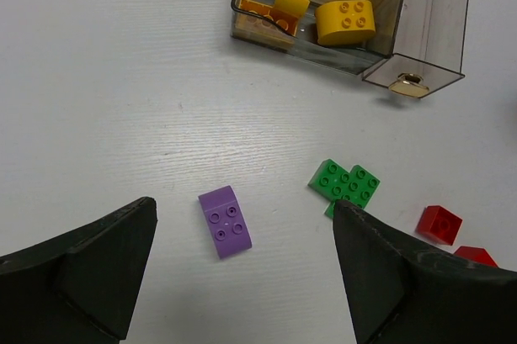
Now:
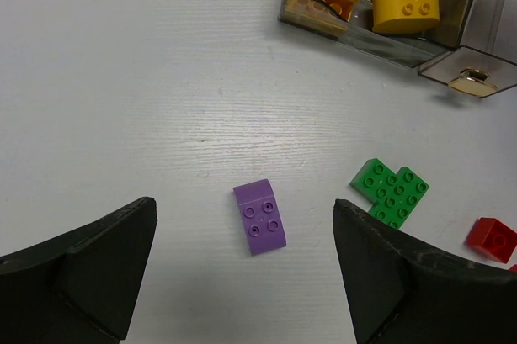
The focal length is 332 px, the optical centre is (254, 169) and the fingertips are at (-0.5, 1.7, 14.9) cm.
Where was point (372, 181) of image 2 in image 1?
[327, 180]
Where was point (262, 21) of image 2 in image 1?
[215, 38]
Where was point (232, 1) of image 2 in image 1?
[186, 20]
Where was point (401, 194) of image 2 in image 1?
[355, 190]
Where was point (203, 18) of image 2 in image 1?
[159, 37]
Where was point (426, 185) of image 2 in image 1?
[377, 180]
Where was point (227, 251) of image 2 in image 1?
[196, 257]
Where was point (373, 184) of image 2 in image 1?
[328, 183]
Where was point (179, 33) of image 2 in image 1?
[137, 52]
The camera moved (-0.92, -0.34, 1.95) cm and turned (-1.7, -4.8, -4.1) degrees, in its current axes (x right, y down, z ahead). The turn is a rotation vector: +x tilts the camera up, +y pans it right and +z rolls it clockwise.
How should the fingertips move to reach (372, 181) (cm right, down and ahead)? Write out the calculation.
Same point in image 1: (327, 180)
Lens distortion: small
Corrected for the turn = (327, 180) rotated by (1.7, 4.8, 4.1) degrees = (356, 177)
Disparity in x = 356 - 372 = -16 px
Pixels from centre = 356 - 254 = 102 px
Depth = (focal length * move right - pixels from centre * move ahead) / disparity = (332 * (-0.92) - 102 * 1.95) / (-16) = (-305.44 - 198.9) / (-16) = -504.34 / (-16) = 31.5 cm
Right of the camera = (x - centre x) * depth / focal length = (372 - 254) * 31.5 / 332 = 11.2 cm
Down from the camera = (y - centre y) * depth / focal length = (181 - 169) * 31.5 / 332 = 1.1 cm
From the fingertips = (right, down, depth) - fingertips = (11.2, 1.1, 31.5) - (-0.5, 1.7, 14.9) = (11.7, -0.6, 16.6) cm
Between the fingers? no
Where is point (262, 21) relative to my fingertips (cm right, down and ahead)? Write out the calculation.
Same point in image 1: (215, 38)
Lens distortion: small
Corrected for the turn = (215, 38) rotated by (1.7, 4.8, 4.1) degrees = (253, 26)
Disparity in x = 253 - 262 = -9 px, too small to triangulate
Estimated depth: about 33.3 cm
Right of the camera: about 0.8 cm
Down from the camera: about -15.0 cm
From the fingertips = (right, down, depth) - fingertips = (0.8, -15.0, 33.3) - (-0.5, 1.7, 14.9) = (1.3, -16.7, 18.4) cm
Between the fingers? no
